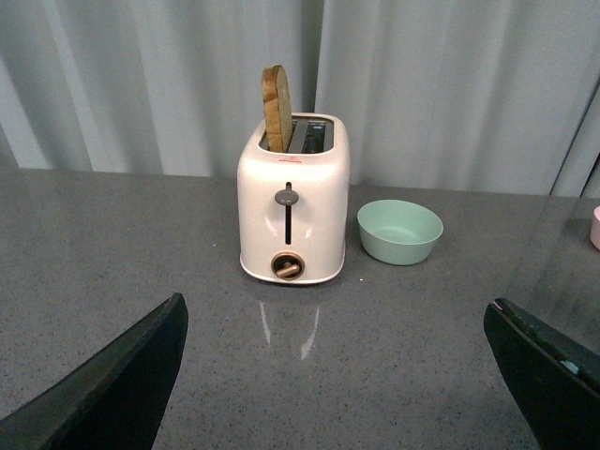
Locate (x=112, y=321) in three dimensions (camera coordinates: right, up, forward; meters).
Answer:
(-0.212, -0.103, 0.421)

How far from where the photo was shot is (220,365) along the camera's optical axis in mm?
372

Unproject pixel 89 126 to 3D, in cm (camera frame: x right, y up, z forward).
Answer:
(-39.7, 19.7, 70.1)

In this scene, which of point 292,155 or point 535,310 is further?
point 535,310

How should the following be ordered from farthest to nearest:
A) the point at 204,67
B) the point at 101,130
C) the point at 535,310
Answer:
the point at 101,130, the point at 204,67, the point at 535,310

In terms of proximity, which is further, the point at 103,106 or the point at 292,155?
the point at 103,106

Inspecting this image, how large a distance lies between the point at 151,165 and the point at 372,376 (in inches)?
24.58

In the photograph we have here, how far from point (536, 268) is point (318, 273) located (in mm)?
321

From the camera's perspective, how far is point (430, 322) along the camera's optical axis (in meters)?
0.429

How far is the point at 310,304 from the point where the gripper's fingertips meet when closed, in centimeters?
35.6

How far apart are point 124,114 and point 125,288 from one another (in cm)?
40.1

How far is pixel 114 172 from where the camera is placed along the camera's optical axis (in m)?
0.785

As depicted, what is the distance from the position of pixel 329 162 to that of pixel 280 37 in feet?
0.993

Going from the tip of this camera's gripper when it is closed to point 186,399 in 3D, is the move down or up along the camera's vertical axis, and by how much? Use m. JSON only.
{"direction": "down", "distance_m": 0.133}

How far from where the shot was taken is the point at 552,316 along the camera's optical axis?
441 millimetres

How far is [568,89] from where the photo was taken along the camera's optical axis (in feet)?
1.998

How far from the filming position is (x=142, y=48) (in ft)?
2.058

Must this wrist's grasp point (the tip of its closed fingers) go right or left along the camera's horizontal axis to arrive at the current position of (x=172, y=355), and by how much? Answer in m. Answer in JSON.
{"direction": "left", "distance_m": 0.040}

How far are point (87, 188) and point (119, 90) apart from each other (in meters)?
0.197

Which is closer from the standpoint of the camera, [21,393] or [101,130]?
[21,393]

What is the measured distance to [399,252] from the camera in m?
0.501

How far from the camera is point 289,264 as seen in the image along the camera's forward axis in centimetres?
43.6

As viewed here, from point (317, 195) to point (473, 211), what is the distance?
0.403 meters

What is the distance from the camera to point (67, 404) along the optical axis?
0.203 ft

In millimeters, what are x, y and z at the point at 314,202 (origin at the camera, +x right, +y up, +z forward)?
(16, 29, 400)

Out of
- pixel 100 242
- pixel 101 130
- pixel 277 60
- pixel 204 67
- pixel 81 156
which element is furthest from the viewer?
pixel 81 156

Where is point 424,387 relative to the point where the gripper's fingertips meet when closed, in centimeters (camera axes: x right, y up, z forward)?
(11.0, -12.8, 25.3)
